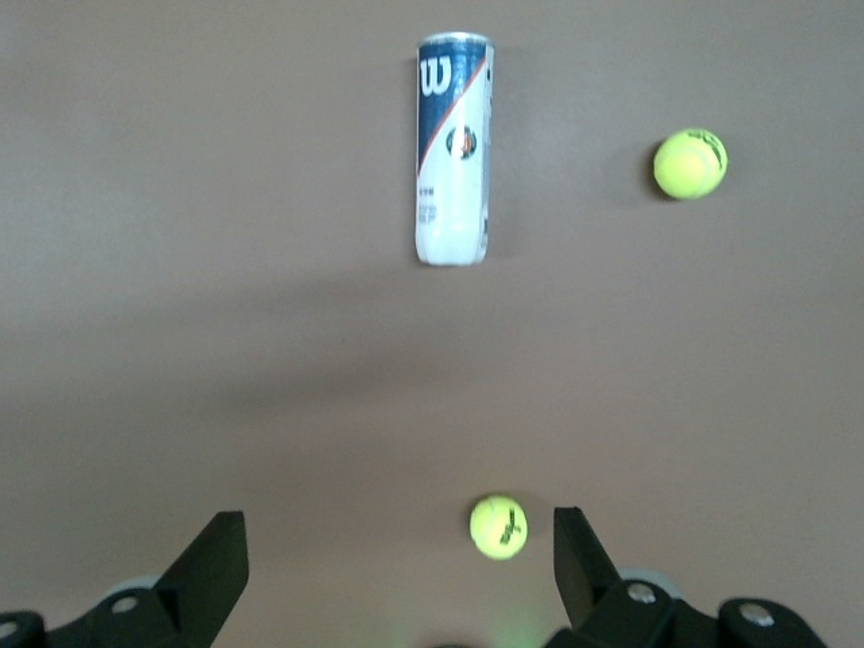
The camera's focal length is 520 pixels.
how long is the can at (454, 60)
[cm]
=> 21.3
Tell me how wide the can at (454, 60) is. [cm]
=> 7.0
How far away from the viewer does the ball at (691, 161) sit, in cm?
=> 50.8
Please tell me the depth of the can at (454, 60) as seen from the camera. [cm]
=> 47.2
